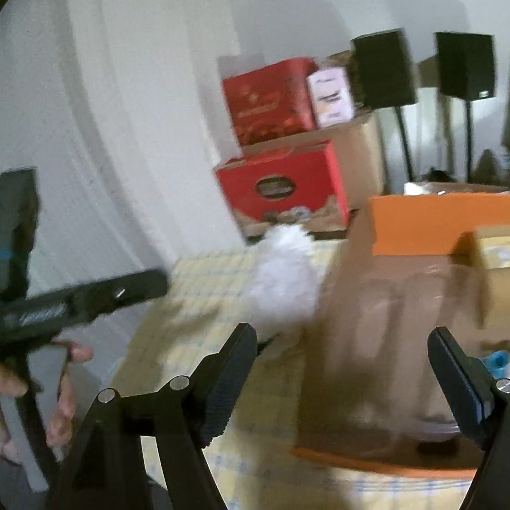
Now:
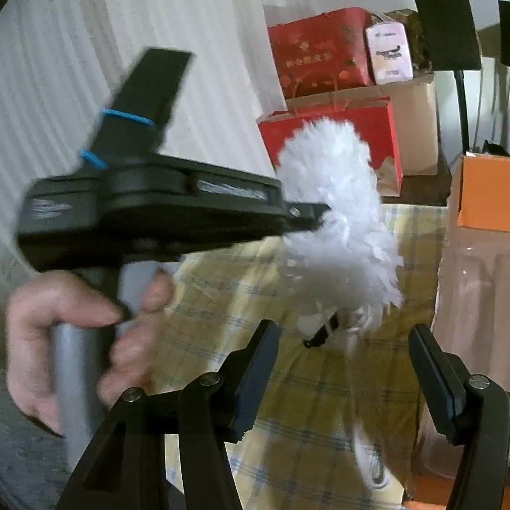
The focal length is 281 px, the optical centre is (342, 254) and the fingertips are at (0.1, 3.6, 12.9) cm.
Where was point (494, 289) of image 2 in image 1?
[402, 306]
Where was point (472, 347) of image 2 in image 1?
[378, 355]
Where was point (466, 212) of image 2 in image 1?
[377, 243]
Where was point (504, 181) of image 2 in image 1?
[408, 214]
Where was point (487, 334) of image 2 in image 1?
[393, 344]
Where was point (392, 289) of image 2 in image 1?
[313, 314]
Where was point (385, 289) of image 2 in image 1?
[305, 316]
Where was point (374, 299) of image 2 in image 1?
[293, 325]
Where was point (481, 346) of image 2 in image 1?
[386, 354]
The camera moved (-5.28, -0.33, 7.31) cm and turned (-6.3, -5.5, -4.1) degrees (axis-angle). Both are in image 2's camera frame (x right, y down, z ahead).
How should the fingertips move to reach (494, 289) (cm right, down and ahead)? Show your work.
Match in image 1: (402, 306)
Lens distortion: too large to triangulate
Estimated depth ≈ 24.7 cm
Right of the camera ≈ 15.1 cm
Down from the camera ≈ 3.5 cm
From the fingertips = (right, down, depth) − fingertips = (15.1, 3.5, 24.7) − (0.1, 3.6, 12.9) = (15.0, -0.1, 11.8) cm
Is that point where the fingertips would close? no
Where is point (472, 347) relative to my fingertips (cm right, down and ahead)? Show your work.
Match in image 1: (378, 355)
Lens distortion: too large to triangulate
Estimated depth ≈ 21.5 cm
Right of the camera ≈ 11.2 cm
Down from the camera ≈ 8.0 cm
From the fingertips = (right, down, depth) − fingertips = (11.2, 8.0, 21.5) − (0.1, 3.6, 12.9) = (11.1, 4.4, 8.6) cm
Is that point where the fingertips would close? no
